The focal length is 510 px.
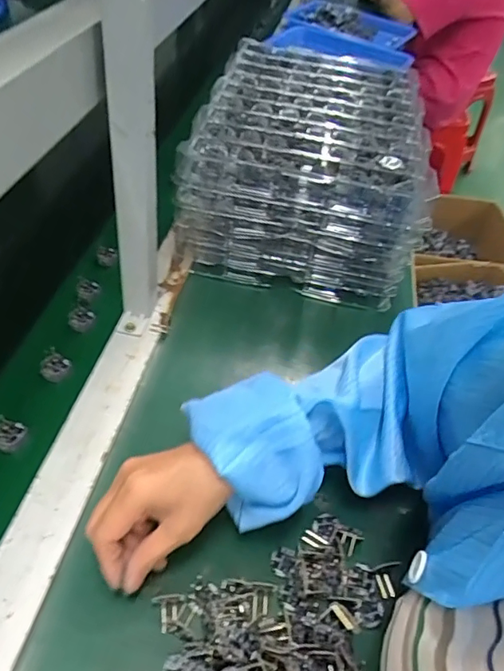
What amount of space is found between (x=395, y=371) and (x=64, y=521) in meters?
0.303

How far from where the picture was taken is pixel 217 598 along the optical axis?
0.401 m

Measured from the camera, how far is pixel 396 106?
0.712m

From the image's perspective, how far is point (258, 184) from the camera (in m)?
0.566

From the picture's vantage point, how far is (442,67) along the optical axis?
1.727 metres

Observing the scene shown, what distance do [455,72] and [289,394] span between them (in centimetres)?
185.0

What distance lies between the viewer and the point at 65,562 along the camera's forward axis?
0.401 m

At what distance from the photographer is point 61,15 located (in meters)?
0.384

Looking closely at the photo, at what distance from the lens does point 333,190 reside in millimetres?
559

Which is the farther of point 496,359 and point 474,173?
point 474,173

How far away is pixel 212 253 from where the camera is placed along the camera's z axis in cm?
64.0

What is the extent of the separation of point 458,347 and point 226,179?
1.068ft

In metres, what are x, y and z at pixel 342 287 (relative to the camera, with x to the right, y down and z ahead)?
(0.113, -0.060, 0.640)

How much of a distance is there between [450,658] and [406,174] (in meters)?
0.459

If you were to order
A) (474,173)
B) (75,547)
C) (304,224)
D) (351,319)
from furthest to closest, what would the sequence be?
1. (474,173)
2. (351,319)
3. (304,224)
4. (75,547)

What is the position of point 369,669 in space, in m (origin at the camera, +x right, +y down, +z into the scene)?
(0.084, 0.239, 0.368)

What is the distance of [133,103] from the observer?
1.394 feet

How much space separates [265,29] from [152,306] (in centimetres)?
119.8

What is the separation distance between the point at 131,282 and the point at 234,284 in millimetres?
146

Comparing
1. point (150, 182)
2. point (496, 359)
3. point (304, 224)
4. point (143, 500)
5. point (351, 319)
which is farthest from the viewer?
point (351, 319)

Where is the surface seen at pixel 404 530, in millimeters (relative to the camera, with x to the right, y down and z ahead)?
(138, 176, 463)

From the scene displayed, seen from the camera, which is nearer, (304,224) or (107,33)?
(107,33)

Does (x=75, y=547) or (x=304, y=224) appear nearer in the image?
(x=75, y=547)
